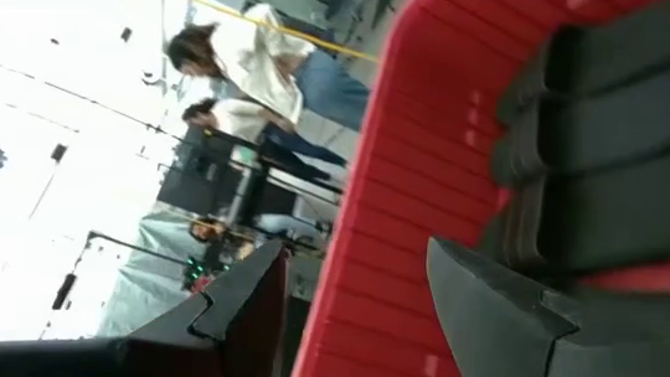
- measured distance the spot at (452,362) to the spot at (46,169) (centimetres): 370.3
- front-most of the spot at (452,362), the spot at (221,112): spot at (452,362)
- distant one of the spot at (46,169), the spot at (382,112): spot at (46,169)
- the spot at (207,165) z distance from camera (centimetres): 286.3
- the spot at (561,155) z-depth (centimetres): 42.9
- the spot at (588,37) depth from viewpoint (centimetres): 45.5
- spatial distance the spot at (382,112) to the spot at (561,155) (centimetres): 19.9
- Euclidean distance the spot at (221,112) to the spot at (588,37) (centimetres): 257.5
